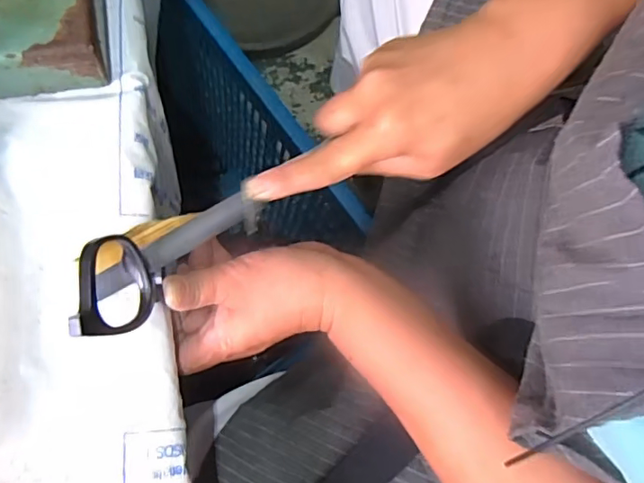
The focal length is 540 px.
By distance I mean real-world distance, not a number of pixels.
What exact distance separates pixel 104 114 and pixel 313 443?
0.929ft

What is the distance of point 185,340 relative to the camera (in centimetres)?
32.1

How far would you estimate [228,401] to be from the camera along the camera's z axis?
0.47 metres

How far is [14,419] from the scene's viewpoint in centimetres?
25.1

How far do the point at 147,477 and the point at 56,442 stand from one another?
0.05 m

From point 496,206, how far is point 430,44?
0.14 meters

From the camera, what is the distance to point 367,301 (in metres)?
0.30

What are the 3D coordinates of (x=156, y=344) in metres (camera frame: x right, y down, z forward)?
(-0.094, 0.058, 0.293)

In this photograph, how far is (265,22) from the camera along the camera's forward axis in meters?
1.20

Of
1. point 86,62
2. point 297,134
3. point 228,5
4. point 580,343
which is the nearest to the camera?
point 580,343

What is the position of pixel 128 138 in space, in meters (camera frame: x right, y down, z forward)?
(-0.119, -0.063, 0.316)

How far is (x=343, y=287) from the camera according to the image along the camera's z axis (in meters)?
0.30

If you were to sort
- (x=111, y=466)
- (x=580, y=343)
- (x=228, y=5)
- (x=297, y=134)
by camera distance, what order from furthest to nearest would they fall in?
(x=228, y=5) > (x=297, y=134) > (x=111, y=466) > (x=580, y=343)

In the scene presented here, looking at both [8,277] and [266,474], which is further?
[266,474]

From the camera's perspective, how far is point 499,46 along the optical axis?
0.882 ft

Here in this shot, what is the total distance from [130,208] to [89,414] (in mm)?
116

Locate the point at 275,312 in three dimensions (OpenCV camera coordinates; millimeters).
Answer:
(-27, 39, 299)

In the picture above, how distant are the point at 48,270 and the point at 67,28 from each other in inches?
5.50

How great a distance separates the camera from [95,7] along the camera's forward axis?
1.007 ft

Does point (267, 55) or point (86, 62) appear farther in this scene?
point (267, 55)

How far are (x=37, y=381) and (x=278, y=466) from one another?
0.694 feet

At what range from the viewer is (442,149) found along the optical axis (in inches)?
10.85

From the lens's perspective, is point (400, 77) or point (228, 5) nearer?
point (400, 77)
